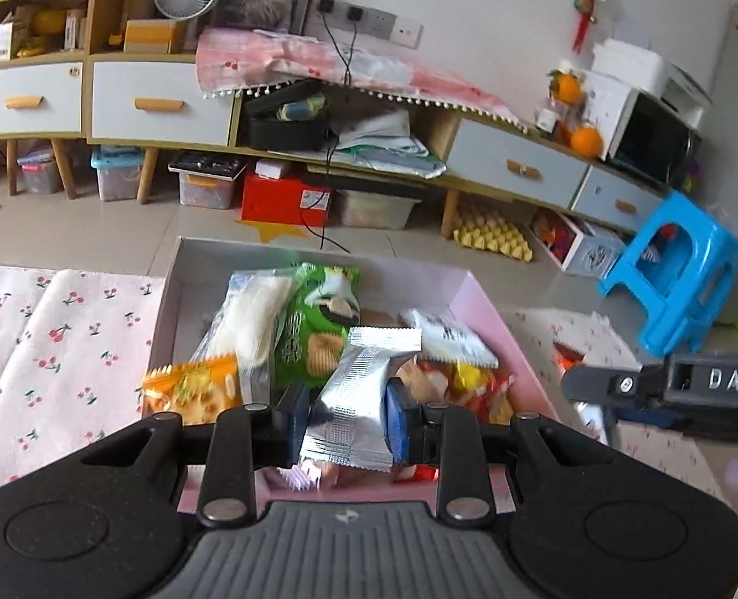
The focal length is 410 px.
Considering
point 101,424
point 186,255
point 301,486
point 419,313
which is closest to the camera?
point 301,486

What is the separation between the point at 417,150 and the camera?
3.268ft

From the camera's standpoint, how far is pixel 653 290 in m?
1.08

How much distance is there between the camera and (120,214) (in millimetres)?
905

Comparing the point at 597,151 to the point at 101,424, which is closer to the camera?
the point at 101,424

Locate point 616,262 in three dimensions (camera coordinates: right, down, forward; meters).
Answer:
(0.893, -0.127, 1.289)

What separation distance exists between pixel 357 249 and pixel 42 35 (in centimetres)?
108.8

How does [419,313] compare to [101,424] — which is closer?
[101,424]

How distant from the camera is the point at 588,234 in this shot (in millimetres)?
1239

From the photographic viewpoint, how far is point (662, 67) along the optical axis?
0.84 metres

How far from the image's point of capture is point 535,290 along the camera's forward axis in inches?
45.40

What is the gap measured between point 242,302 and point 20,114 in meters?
1.02

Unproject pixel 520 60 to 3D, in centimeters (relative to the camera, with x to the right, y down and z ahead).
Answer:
(49.7, -76.3, 110.0)

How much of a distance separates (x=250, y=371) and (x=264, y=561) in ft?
0.54

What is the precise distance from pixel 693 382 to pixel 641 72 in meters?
1.28

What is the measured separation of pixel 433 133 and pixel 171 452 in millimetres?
1126

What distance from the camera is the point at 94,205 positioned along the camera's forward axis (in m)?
0.90

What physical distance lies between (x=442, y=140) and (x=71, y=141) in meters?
1.00

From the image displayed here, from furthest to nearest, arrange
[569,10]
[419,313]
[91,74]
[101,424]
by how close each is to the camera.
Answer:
1. [569,10]
2. [91,74]
3. [419,313]
4. [101,424]

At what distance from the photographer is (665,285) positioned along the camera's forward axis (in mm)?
1265

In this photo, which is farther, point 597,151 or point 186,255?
point 597,151

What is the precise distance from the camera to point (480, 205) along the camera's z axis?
139.7 centimetres

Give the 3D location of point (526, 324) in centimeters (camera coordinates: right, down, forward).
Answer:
(16.2, 2.6, 40.2)
